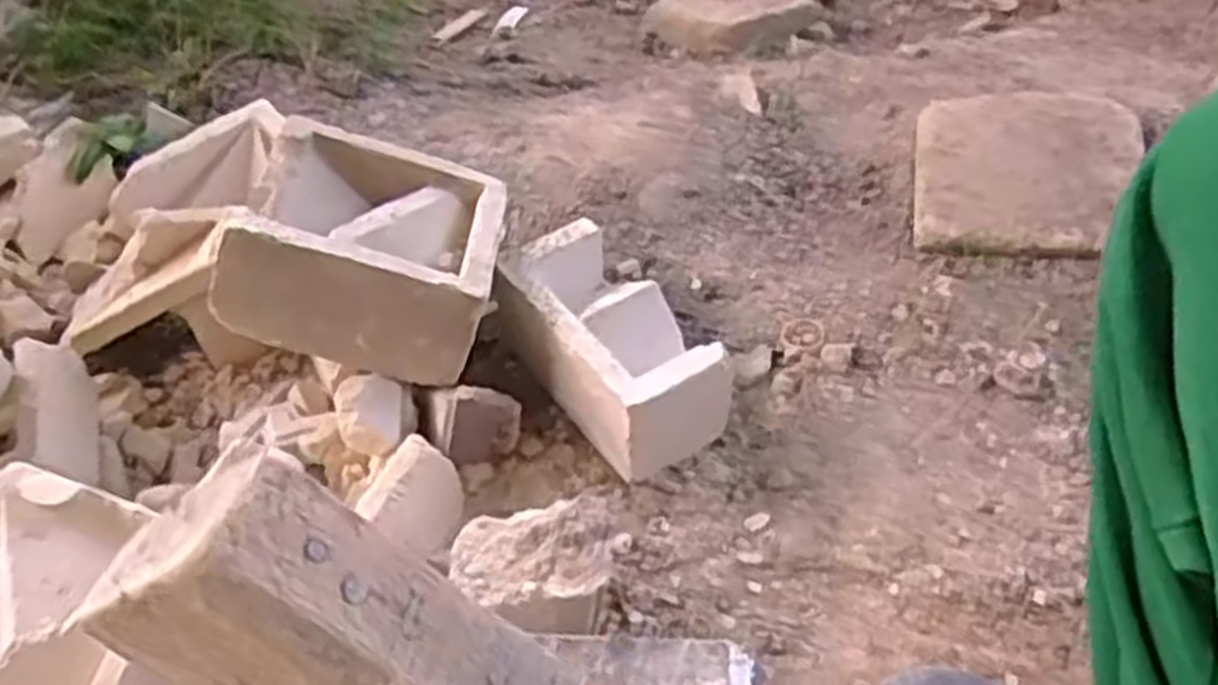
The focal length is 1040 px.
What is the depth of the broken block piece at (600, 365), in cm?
87.1
